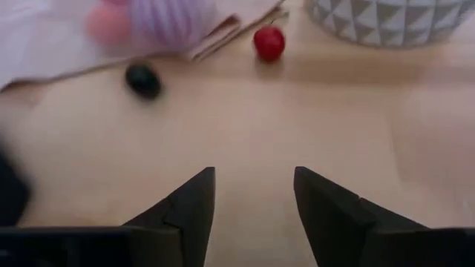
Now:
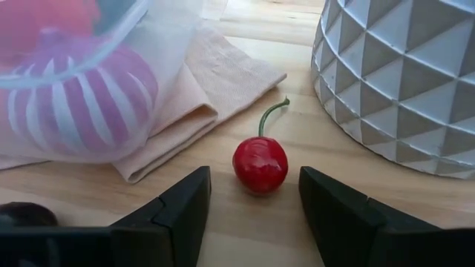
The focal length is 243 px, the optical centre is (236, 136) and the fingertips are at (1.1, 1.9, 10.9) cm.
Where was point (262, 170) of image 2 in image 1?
[269, 45]
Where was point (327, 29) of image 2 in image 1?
out of view
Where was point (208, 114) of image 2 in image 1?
[236, 22]
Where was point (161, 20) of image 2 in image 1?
out of view
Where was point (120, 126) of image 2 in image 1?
[188, 25]
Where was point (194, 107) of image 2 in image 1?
[227, 18]
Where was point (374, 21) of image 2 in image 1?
out of view
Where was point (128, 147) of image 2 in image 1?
[190, 41]
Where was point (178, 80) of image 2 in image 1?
[216, 2]
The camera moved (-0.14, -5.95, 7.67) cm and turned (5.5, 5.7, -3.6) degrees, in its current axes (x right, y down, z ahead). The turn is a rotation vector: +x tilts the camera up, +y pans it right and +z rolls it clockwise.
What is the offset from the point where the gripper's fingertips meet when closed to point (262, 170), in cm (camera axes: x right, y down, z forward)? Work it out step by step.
Match in image 1: (269, 45)
Lens distortion: small
Without the rotation = (269, 45) rotated by (-5.5, -5.7, 3.6) degrees = (249, 73)
Parallax in y = 73 - 170 = -97 px
Pixels from centre = 73 - 136 = -63 px
Depth = (focal length * move down - pixels from centre * move ahead) / parallax = (243 * (-5.95) - (-63) * 7.67) / (-97) = (-1445.85 - (-483.21)) / (-97) = -962.64 / (-97) = 9.9 cm
Right of the camera = (x - centre x) * depth / focal length = (262 - 236) * 9.9 / 243 = 1.1 cm
Down from the camera = (y - centre y) * depth / focal length = (170 - 136) * 9.9 / 243 = 1.4 cm
From the fingertips = (right, down, depth) - fingertips = (1.1, 1.4, 9.9) - (1.1, 1.9, 10.9) = (0.0, -0.5, -1.0) cm
Between the fingers? yes
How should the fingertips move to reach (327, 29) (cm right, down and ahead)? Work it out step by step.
Match in image 1: out of view, so can't triangulate
Depth ~ 12.3 cm
Right of the camera = (x - centre x) * depth / focal length = (327 - 236) * 12.3 / 243 = 4.6 cm
Down from the camera = (y - centre y) * depth / focal length = (29 - 136) * 12.3 / 243 = -5.4 cm
From the fingertips = (right, down, depth) - fingertips = (4.6, -5.4, 12.3) - (1.1, 1.9, 10.9) = (3.5, -7.3, 1.4) cm
Between the fingers? no
